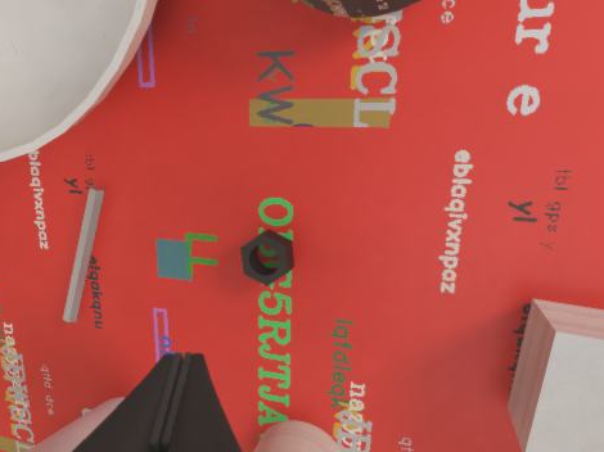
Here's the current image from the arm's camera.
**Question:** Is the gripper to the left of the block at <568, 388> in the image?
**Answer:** yes

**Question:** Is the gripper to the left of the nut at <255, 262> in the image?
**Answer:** yes

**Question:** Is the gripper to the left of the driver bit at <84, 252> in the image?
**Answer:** no

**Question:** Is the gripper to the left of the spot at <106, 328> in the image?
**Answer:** no

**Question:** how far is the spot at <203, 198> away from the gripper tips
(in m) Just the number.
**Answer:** 0.098

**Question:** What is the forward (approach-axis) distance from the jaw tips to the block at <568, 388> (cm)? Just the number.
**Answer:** 1.6

